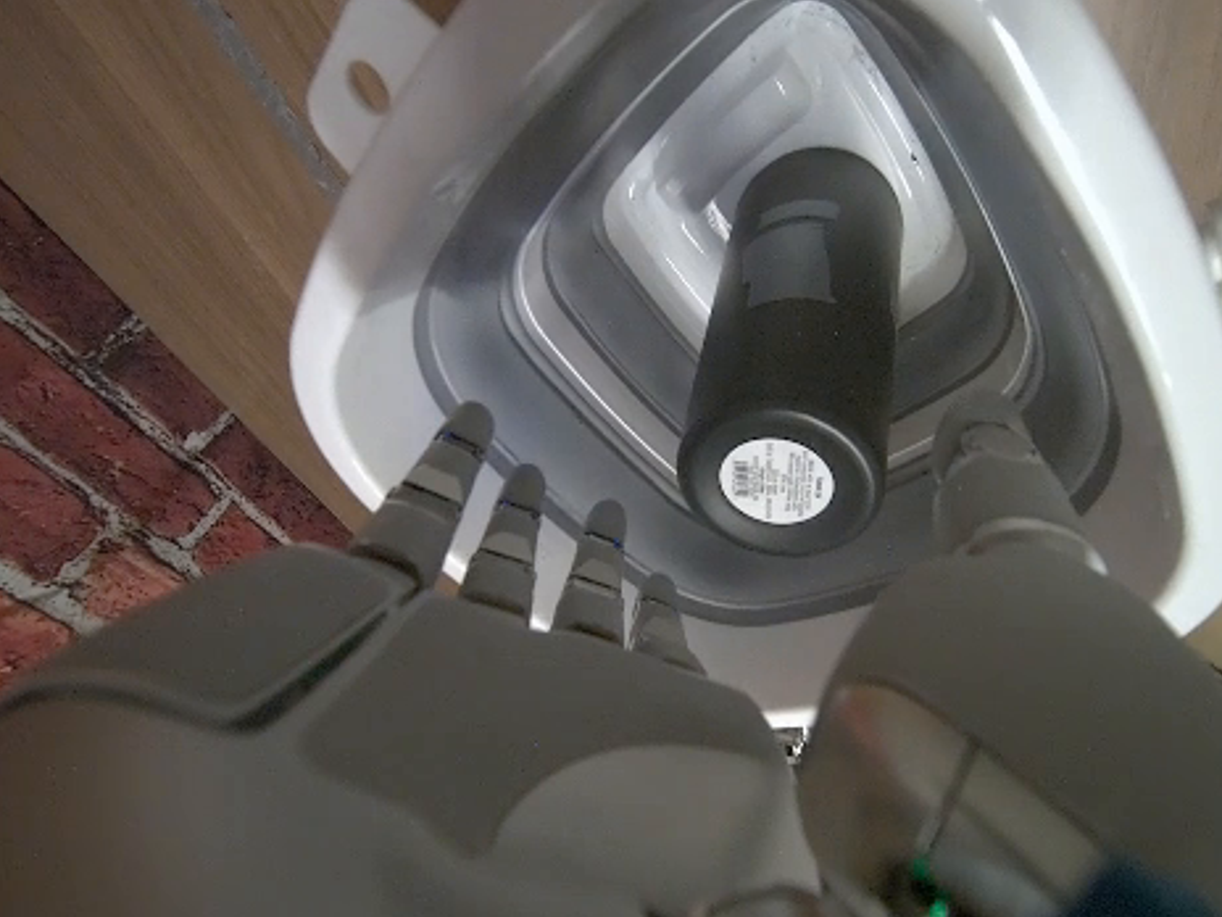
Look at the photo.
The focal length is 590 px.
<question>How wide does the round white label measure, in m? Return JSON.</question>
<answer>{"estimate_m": 0.04}</answer>
